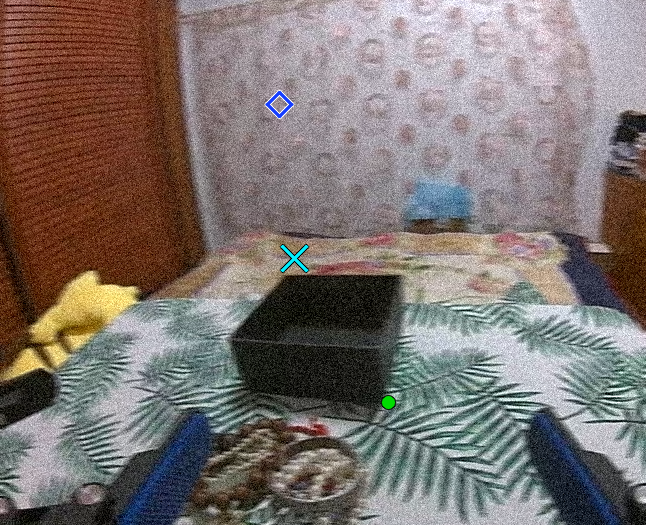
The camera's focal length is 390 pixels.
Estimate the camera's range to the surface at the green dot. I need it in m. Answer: 0.29 m.
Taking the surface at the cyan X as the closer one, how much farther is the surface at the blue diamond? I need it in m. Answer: 0.64 m.
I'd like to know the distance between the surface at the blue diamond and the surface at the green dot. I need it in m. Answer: 2.15 m.
